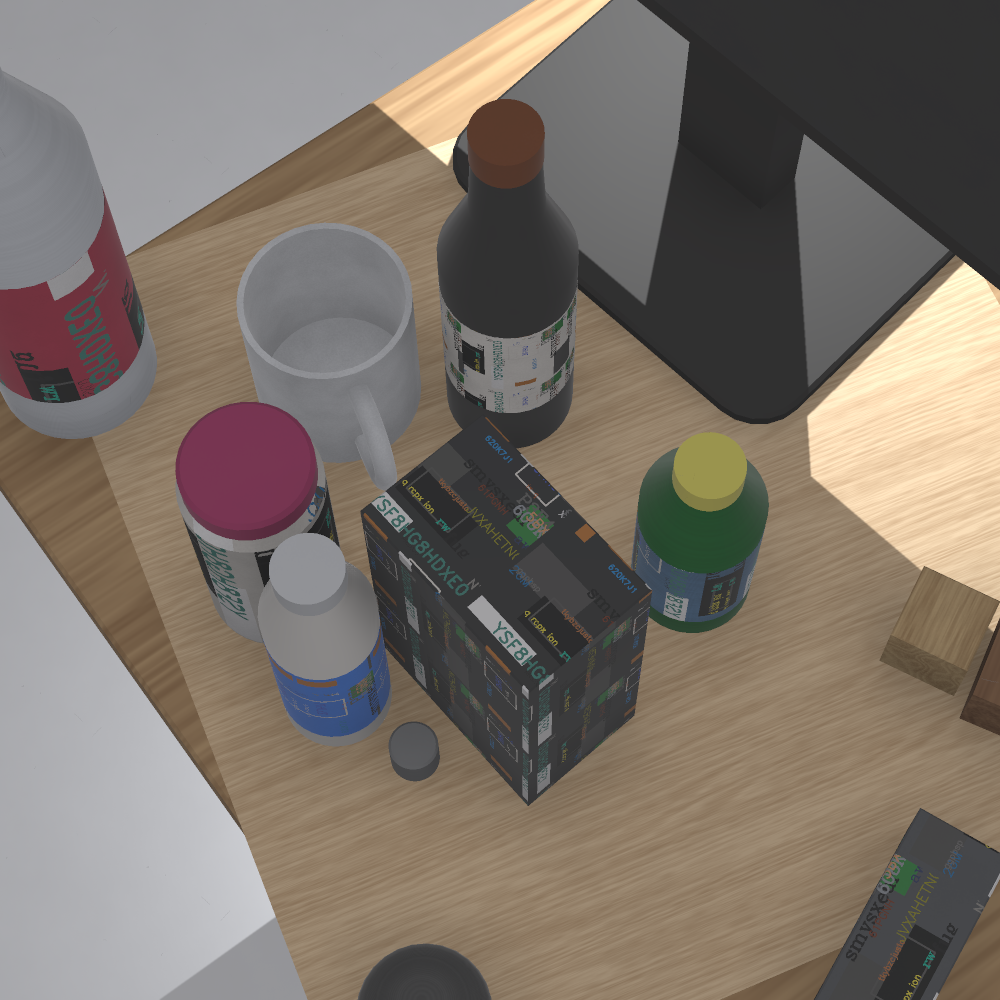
distance camera to the mug at (334, 326) - 1.108m
the bottle at (508, 283) depth (from camera) - 0.947m
the block at (939, 631) depth - 1.010m
